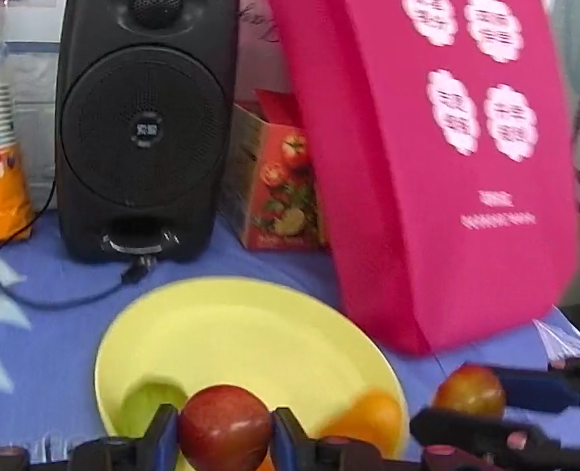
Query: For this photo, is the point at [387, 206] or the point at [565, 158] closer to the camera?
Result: the point at [387, 206]
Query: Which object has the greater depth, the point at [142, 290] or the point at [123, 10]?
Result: the point at [142, 290]
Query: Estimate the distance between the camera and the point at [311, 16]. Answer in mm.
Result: ~351 mm
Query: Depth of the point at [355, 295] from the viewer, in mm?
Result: ~353 mm
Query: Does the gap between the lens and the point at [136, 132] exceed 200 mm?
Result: yes
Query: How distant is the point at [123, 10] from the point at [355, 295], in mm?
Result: ~258 mm
